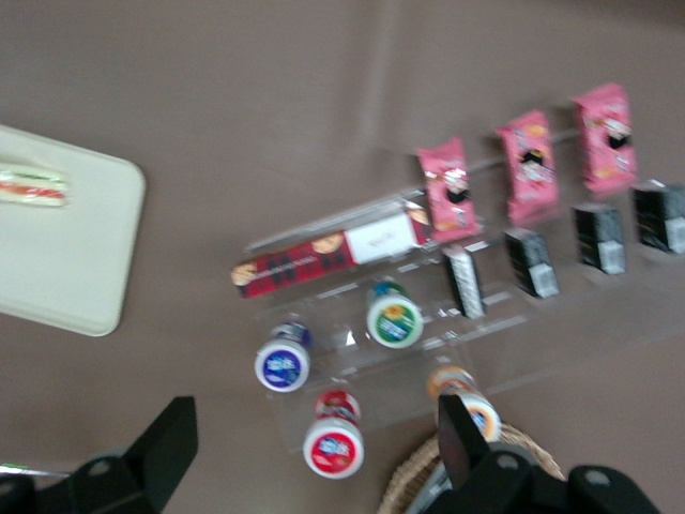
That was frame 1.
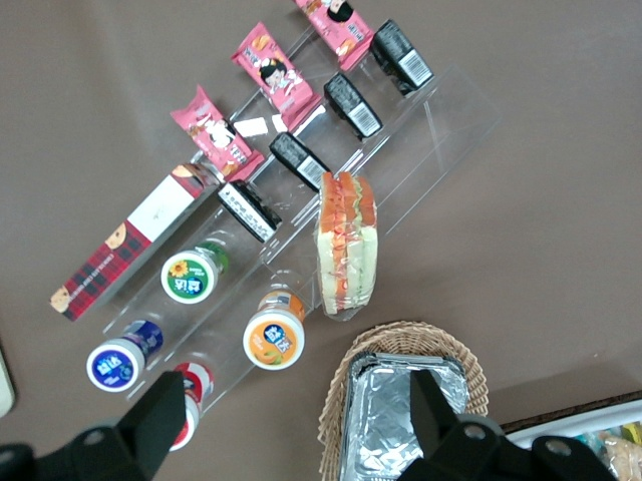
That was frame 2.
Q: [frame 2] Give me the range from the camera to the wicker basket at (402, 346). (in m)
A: 0.547
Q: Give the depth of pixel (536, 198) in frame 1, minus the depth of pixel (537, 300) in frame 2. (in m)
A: -0.077
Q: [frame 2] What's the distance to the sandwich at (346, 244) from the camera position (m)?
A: 0.315
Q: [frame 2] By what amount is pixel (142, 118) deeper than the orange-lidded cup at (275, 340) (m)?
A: 0.191
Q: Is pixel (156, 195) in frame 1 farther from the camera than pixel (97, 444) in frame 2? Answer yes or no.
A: yes
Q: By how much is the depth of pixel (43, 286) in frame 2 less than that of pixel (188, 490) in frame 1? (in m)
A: 0.090
